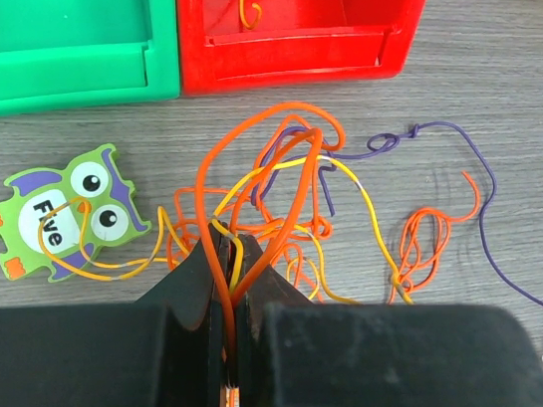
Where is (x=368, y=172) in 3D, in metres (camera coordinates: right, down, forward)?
(0.057, -0.018, 0.259)

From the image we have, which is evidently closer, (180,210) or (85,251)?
(85,251)

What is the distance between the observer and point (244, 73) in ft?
0.686

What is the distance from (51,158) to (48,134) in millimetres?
13

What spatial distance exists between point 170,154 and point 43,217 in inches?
2.82

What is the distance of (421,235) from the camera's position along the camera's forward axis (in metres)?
0.264

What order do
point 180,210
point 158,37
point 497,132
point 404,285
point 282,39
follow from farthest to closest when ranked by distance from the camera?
point 497,132 → point 404,285 → point 180,210 → point 282,39 → point 158,37

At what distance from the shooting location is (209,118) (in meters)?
0.238

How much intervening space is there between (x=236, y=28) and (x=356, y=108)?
3.36 inches

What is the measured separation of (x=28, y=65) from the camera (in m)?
0.175

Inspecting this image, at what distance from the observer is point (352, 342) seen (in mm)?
34

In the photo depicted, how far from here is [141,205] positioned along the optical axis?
0.735 feet

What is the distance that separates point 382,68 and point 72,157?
0.171 metres

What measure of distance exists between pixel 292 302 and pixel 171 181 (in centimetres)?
15.8

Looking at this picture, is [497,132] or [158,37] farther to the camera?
[497,132]

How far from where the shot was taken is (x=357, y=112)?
262 millimetres

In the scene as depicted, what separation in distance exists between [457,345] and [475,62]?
29.8 centimetres

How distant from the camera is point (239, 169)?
240mm

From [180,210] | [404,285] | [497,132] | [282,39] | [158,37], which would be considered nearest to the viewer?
[158,37]

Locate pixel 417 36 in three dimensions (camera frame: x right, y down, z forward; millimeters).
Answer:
(93, -107, 278)

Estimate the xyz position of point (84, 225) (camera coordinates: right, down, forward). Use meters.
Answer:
(-0.089, 0.010, 0.198)

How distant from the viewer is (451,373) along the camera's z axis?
3.3cm

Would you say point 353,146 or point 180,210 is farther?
point 353,146
